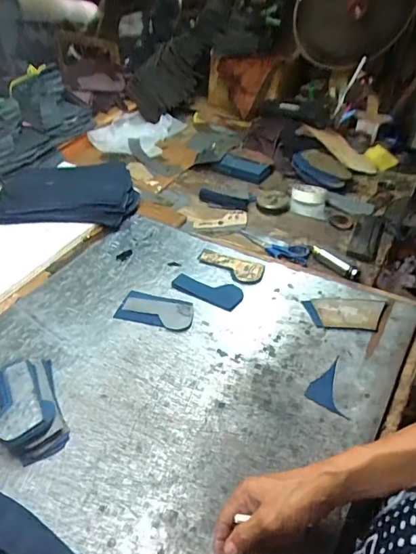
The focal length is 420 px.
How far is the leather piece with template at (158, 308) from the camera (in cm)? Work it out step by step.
Opposite edges: (119, 305), (192, 320)
Physical size ≈ 13.1 cm
Size in pixels = √((192 - 119)² + (320 - 305)²) = 75 px
Depth = focal length × physical size / size in pixels = 420 × 13.1 / 75 = 73.4 cm
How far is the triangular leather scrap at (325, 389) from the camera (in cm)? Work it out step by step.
Opposite edges: (336, 358), (348, 420)
Physical size ≈ 9.2 cm
Size in pixels = √((348 - 336)² + (420 - 358)²) = 63 px
Depth = focal length × physical size / size in pixels = 420 × 9.2 / 63 = 61.3 cm
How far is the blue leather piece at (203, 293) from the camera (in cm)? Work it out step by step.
Opposite edges: (177, 276), (241, 302)
Physical size ≈ 12.5 cm
Size in pixels = √((241 - 177)² + (302 - 276)²) = 69 px
Depth = focal length × physical size / size in pixels = 420 × 12.5 / 69 = 76.1 cm
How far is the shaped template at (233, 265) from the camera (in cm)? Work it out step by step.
Opposite edges: (198, 258), (263, 275)
Physical size ≈ 13.1 cm
Size in pixels = √((263 - 198)² + (275 - 258)²) = 67 px
Depth = focal length × physical size / size in pixels = 420 × 13.1 / 67 = 82.1 cm
